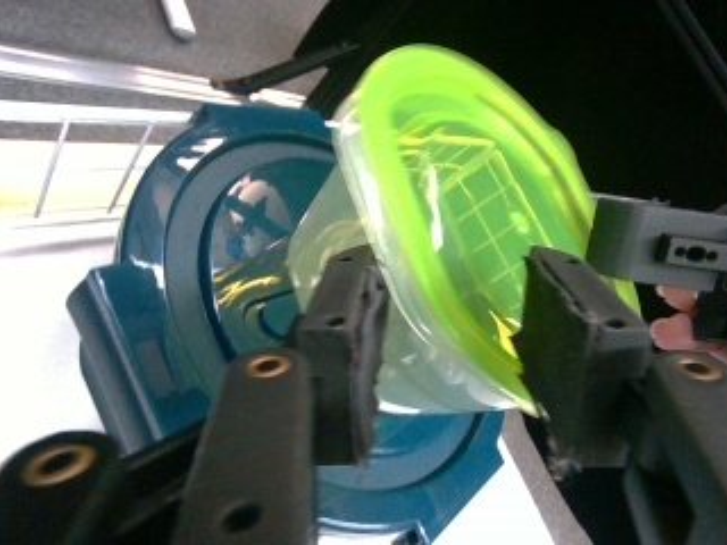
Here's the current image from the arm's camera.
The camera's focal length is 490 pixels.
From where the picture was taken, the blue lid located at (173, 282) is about 5.2 inches away.
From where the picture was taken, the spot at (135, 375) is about 4.6 inches away.
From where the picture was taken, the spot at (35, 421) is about 12.3 inches away.
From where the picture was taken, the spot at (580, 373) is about 3.0 inches away.
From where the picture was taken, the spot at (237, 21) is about 70.6 inches away.
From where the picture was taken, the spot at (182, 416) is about 4.6 inches away.
